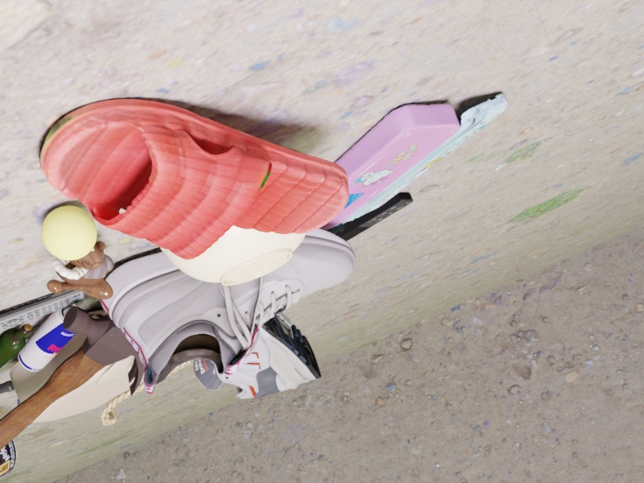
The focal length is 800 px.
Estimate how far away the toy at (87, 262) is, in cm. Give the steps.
Edges: (47, 285), (110, 285)
Actual span across the view ≈ 5.3 cm
Span in pixels = 110 - 47 = 63 px
Distance from the camera = focal length * actual span / span in pixels = 800 * 5.3 / 63 = 67.3 cm
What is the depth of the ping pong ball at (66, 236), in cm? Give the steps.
Edges: (69, 203), (69, 262)
Actual span across the view ≈ 4.3 cm
Span in pixels = 262 - 203 = 59 px
Distance from the camera = focal length * actual span / span in pixels = 800 * 4.3 / 59 = 58.3 cm
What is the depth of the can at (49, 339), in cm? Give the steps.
Edges: (69, 307), (18, 363)
Actual span across the view ≈ 8.1 cm
Span in pixels = sqrt((69 - 18)^2 + (363 - 307)^2) = 76 px
Distance from the camera = focal length * actual span / span in pixels = 800 * 8.1 / 76 = 85.3 cm
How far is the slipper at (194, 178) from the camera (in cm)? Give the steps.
Edges: (49, 127), (323, 227)
Actual span across the view ≈ 19.9 cm
Span in pixels = sqrt((323 - 49)^2 + (227 - 127)^2) = 292 px
Distance from the camera = focal length * actual span / span in pixels = 800 * 19.9 / 292 = 54.5 cm
